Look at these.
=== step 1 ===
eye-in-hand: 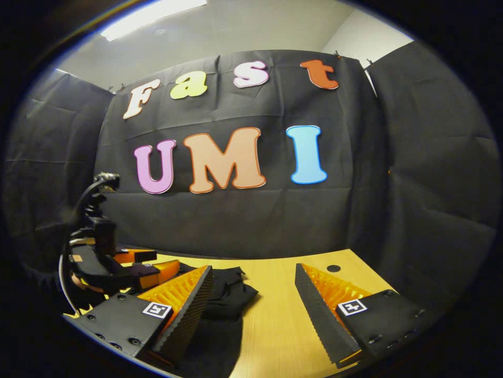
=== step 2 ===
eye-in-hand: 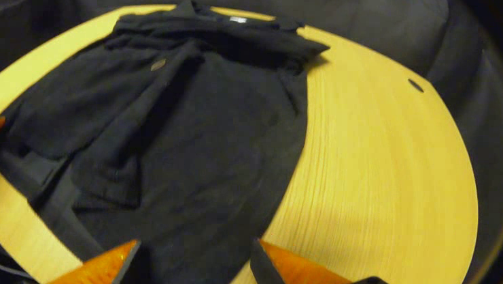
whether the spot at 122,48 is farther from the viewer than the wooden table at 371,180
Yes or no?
yes
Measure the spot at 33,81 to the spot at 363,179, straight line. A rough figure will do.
21 inches
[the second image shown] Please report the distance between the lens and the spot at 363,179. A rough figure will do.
9 inches
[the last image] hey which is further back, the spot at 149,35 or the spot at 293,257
the spot at 149,35
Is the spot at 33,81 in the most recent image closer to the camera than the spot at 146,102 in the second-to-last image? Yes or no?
yes
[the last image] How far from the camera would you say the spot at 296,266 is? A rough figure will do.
4 inches
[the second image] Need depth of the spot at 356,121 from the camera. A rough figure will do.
12 inches
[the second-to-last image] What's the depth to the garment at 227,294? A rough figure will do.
16 inches
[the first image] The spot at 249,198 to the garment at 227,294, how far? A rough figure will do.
19 inches
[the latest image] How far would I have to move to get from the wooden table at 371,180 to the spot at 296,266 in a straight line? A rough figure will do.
7 inches
